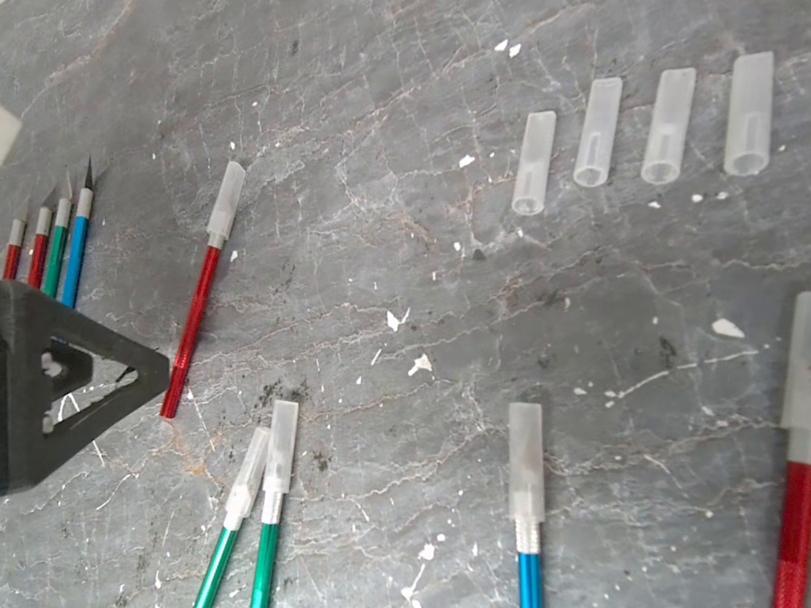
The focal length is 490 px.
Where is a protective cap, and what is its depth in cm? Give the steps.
Pixel: (242, 495)
Edge pixels: (231, 529), (265, 428)
Size in pixels = sqrt((265 - 231)^2 + (529 - 428)^2) = 107 px
Actual size: about 4.8 cm
Distance from the camera = focal length * actual size / size in pixels = 490 * 4.8 / 107 = 22.0 cm
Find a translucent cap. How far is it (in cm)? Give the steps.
Pixel: (529, 192)
Edge pixels: (526, 214), (542, 112)
Size in pixels = sqrt((542 - 526)^2 + (214 - 112)^2) = 103 px
Actual size: about 4.3 cm
Distance from the camera = focal length * actual size / size in pixels = 490 * 4.3 / 103 = 20.5 cm
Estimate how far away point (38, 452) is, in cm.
17.4
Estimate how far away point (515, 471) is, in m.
0.179
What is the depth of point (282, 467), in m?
0.227
